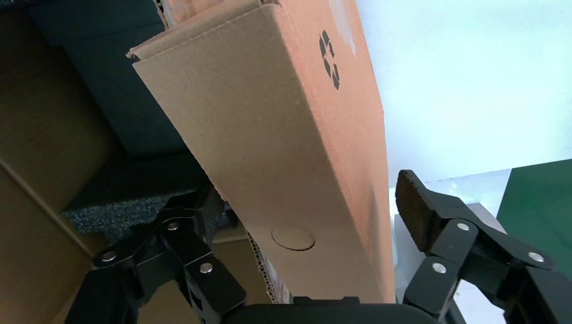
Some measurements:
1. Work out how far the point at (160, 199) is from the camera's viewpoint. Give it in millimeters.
Estimated at 384 mm.
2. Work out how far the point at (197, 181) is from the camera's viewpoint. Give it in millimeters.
Estimated at 385 mm.
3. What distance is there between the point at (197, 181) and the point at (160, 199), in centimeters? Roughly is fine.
The distance is about 5 cm.
